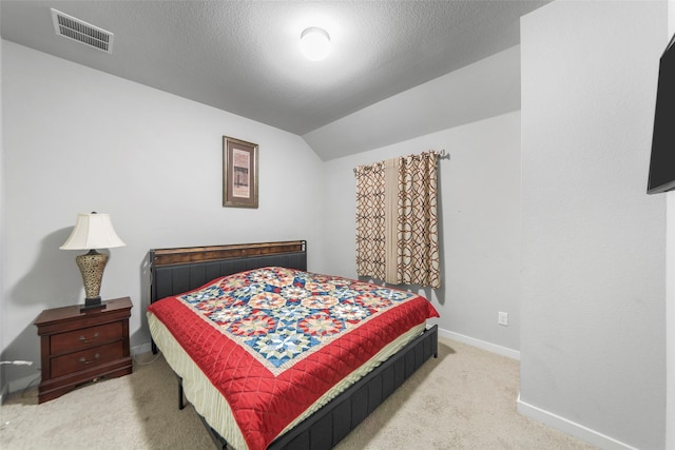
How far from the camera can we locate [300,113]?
3104mm

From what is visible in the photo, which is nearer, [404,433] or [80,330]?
[404,433]

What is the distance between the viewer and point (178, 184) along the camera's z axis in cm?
273

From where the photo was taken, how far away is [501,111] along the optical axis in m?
2.43

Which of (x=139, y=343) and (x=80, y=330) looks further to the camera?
(x=139, y=343)

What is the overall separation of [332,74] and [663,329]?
2.78m

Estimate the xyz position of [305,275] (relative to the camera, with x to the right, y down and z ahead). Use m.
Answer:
(-0.38, 0.60, 2.90)

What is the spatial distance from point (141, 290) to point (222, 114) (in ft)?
7.16

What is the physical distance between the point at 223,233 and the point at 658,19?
376 centimetres

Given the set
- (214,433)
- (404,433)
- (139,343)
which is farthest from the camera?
(139,343)

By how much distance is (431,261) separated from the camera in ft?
9.33

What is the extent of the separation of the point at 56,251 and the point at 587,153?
396cm

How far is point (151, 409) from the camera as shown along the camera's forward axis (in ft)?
5.60

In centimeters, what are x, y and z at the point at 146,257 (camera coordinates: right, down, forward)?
(-196, 34, 251)

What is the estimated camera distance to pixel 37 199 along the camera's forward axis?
2012 millimetres

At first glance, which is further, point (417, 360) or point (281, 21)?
point (417, 360)

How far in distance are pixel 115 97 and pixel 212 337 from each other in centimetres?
250

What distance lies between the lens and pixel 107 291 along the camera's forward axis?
2309 mm

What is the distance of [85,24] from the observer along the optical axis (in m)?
1.74

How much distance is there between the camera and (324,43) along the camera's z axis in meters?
1.75

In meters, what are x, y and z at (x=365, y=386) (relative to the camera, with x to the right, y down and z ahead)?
(0.17, 1.00, 1.52)

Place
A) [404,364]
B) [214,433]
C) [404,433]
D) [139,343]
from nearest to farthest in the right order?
[214,433], [404,433], [404,364], [139,343]

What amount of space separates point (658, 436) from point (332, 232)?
3482 mm
